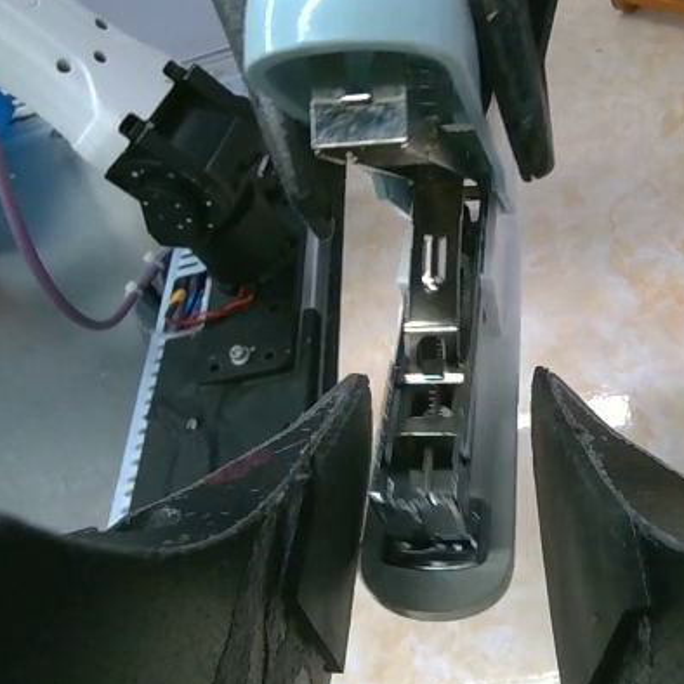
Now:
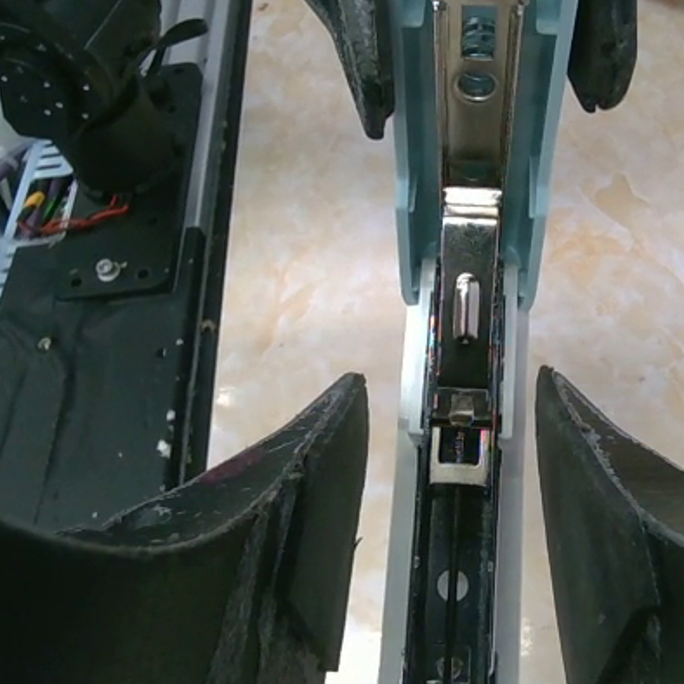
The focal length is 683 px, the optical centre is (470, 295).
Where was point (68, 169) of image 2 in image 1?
[203, 267]
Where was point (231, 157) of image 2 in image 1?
[339, 241]
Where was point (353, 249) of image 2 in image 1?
hidden
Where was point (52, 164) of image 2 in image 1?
[190, 262]
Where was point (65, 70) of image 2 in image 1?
[190, 191]
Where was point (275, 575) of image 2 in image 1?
on the gripper
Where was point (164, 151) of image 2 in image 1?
[280, 244]
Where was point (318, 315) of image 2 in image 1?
hidden
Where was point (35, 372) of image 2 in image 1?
[185, 450]
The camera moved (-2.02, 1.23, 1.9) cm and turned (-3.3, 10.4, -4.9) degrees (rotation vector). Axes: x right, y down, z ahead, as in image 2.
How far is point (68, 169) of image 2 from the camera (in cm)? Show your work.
In image 1: (203, 267)
Lens distortion: small
Corrected for the turn = (203, 267) rotated by (3.3, -10.4, 4.9) degrees = (51, 192)
Parallax in y = 192 - 169 = 23 px
Pixels from centre = 192 - 295 = -103 px
Depth = (focal length * move down - pixels from centre * move ahead) / parallax = (683 * 1.23 - (-103) * 1.9) / 23 = (840.09 - (-195.7)) / 23 = 1035.79 / 23 = 45.0 cm
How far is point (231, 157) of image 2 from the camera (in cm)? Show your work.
In image 1: (339, 241)
Lens distortion: small
Corrected for the turn = (339, 241) rotated by (3.3, -10.4, 4.9) degrees = (210, 180)
Parallax in y = 180 - 157 = 23 px
Pixels from centre = 180 - 295 = -115 px
Depth = (focal length * move down - pixels from centre * move ahead) / parallax = (683 * 1.23 - (-115) * 1.9) / 23 = (840.09 - (-218.5)) / 23 = 1058.59 / 23 = 46.0 cm
